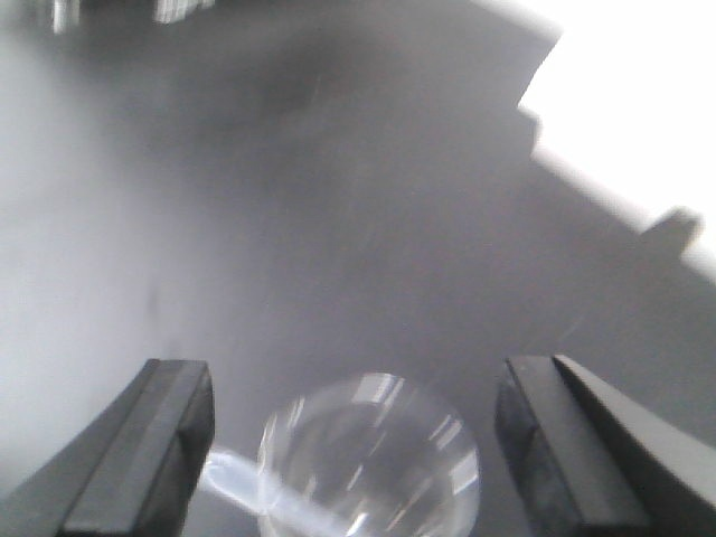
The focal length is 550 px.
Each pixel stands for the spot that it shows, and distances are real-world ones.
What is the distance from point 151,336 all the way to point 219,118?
0.919ft

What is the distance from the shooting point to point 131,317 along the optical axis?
1.285 ft

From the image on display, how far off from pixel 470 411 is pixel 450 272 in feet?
0.387

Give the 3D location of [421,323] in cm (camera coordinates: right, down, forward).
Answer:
(4.6, 5.2, 39.5)

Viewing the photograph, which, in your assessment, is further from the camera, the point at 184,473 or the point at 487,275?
the point at 487,275

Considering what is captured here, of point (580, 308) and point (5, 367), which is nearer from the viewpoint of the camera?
point (5, 367)

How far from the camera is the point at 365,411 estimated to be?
13.66 inches

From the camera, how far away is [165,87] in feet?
2.035

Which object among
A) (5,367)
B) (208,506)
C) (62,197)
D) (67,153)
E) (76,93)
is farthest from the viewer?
(76,93)

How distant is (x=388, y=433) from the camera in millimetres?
337

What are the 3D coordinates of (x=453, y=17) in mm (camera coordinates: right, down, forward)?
(136, -331, 782)

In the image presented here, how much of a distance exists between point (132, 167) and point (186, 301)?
0.181 meters

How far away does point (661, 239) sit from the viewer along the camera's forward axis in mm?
467

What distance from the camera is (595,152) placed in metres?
0.478

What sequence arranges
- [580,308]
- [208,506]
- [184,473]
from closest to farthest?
[184,473] → [208,506] → [580,308]

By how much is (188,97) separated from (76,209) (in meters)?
0.197

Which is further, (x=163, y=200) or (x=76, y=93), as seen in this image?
(x=76, y=93)

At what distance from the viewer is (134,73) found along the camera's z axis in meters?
0.641

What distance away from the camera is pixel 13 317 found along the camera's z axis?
0.389m

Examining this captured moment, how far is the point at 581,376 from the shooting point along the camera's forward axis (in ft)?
0.318

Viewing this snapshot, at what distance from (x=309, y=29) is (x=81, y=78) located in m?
0.291

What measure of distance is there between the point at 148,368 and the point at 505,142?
512 millimetres

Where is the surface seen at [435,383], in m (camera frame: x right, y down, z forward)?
(0.051, 0.086, 0.362)
